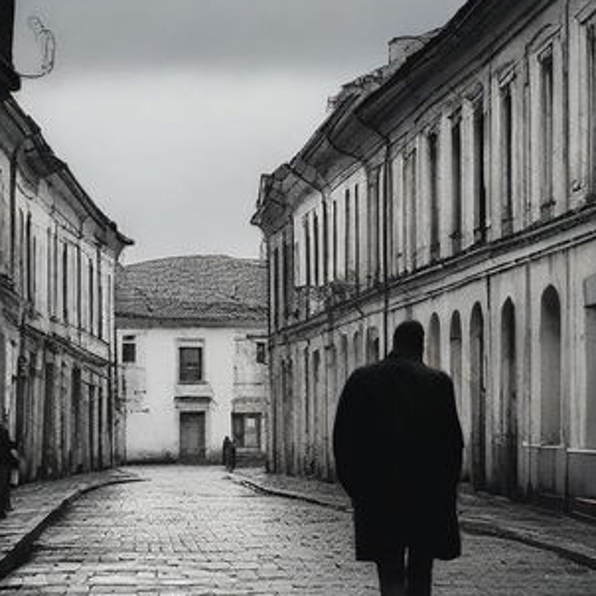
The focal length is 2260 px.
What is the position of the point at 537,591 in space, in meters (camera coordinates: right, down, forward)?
(1.60, 1.95, 15.17)

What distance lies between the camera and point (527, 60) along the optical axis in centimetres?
2925

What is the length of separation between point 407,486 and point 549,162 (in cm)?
1842

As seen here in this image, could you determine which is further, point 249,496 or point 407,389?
point 249,496

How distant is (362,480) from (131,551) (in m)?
9.92

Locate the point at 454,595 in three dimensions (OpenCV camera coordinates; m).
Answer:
(1.02, 1.92, 14.78)

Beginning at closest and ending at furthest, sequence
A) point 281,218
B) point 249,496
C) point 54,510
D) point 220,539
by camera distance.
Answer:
point 220,539 → point 54,510 → point 249,496 → point 281,218

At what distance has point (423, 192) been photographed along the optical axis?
37600 mm

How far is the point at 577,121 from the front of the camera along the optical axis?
26.1 meters

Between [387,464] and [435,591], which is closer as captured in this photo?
[387,464]

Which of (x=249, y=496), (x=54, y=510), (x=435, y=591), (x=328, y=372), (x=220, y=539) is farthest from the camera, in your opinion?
(x=328, y=372)

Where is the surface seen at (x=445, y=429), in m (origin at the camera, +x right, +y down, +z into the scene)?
(0.66, 0.59, 10.22)

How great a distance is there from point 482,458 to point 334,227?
17261 millimetres

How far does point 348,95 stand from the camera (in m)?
48.7

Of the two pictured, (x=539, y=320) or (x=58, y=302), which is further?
(x=58, y=302)

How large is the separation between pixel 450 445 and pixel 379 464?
0.36 meters

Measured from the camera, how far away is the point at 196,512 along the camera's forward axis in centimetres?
3003

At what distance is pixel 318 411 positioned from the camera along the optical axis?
52527 millimetres

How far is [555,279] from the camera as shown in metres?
27.3

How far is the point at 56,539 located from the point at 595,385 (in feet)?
21.8

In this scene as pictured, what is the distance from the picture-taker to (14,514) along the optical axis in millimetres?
24791

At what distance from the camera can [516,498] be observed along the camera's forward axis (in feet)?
98.4

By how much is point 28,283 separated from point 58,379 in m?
7.05
